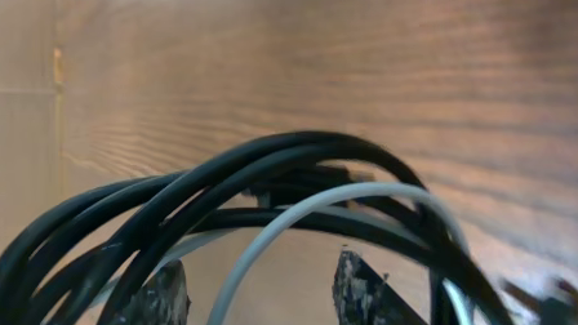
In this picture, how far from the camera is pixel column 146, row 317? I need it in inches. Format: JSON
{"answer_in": 2.8}
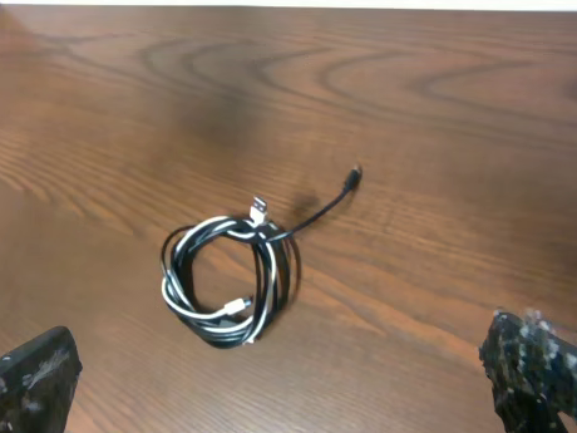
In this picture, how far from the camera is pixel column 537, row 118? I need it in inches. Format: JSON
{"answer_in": 14.3}
